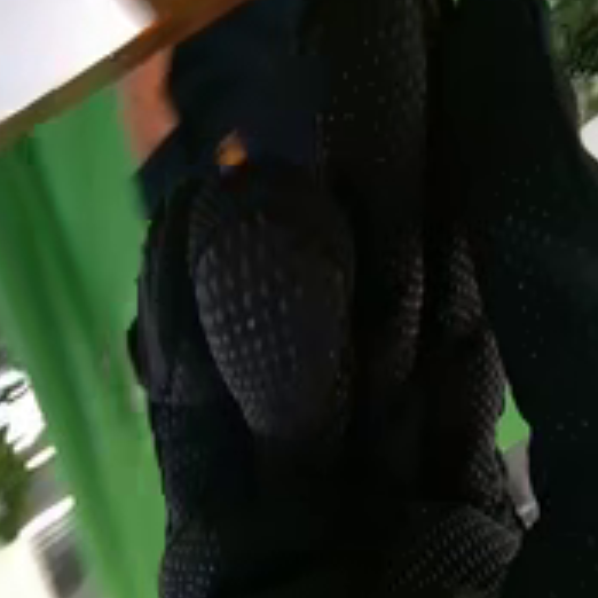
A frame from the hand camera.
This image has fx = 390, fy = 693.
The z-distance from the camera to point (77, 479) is 56.7 inches.
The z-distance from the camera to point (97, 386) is 55.4 inches.
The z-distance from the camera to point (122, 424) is 56.7 inches.
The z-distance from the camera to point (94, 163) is 53.0 inches.
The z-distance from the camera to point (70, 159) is 52.7 inches.
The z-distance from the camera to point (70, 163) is 52.8 inches.
